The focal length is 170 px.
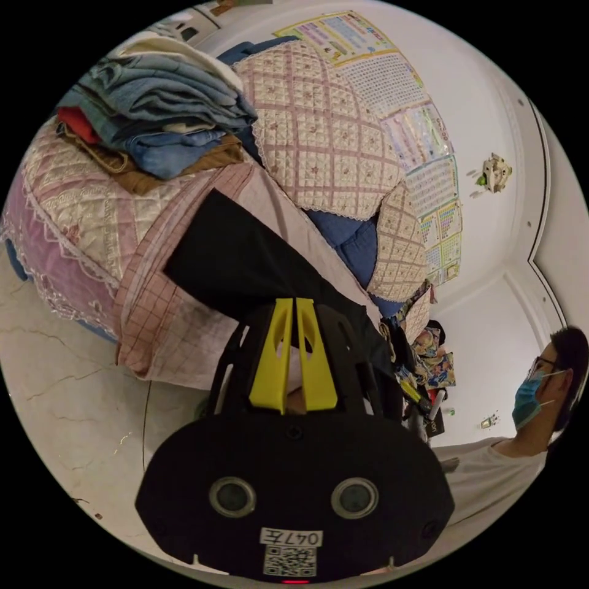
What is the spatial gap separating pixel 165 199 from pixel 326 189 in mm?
1113

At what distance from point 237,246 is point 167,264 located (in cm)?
20.4

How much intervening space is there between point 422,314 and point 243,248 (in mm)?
3608

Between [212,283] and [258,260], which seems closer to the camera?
[212,283]

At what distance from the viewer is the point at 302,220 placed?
3.622ft

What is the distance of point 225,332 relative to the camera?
0.378m

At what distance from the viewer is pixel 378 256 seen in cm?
170.3

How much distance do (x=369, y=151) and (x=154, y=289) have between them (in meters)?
1.619

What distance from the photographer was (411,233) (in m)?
1.662

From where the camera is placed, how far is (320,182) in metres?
1.065

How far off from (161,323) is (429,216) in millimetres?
3306

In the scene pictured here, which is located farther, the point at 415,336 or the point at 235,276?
the point at 415,336

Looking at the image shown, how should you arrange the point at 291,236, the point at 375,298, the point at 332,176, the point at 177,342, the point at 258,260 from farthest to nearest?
the point at 375,298
the point at 332,176
the point at 291,236
the point at 258,260
the point at 177,342

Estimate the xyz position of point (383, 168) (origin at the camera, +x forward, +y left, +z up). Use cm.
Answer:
(113.2, -76.1, 114.4)

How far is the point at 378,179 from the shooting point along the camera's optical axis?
1.197 m

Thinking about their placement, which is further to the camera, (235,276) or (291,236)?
(291,236)

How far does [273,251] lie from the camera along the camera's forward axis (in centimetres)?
58.3

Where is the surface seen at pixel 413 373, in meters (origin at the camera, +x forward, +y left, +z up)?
(1.990, -1.655, -1.045)

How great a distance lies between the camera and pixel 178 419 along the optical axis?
861 millimetres

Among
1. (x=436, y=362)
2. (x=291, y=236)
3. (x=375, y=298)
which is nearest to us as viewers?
(x=291, y=236)

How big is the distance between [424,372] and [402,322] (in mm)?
992

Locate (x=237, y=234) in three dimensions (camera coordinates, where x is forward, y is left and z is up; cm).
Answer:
(46.5, 17.0, 18.9)

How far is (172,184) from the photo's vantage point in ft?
1.118
